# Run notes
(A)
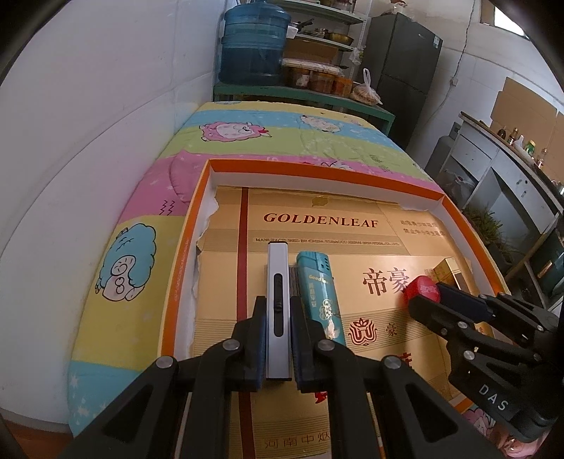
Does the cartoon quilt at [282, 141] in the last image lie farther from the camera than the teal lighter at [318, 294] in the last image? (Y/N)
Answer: Y
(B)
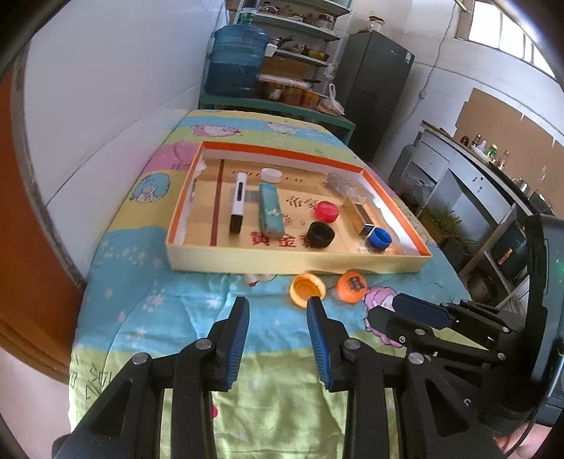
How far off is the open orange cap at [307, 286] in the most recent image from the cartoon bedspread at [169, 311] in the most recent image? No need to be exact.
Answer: 12cm
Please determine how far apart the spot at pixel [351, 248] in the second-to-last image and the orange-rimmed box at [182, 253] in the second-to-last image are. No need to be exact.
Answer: 13cm
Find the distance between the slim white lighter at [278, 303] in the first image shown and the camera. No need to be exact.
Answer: 11cm
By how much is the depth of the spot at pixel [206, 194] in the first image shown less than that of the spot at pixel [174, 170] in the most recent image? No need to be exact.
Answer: 10cm
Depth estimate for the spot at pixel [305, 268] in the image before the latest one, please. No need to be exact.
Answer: 13cm
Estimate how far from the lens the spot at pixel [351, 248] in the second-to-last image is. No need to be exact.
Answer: 17cm
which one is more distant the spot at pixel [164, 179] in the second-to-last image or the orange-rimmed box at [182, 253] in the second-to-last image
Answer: The spot at pixel [164, 179] in the second-to-last image
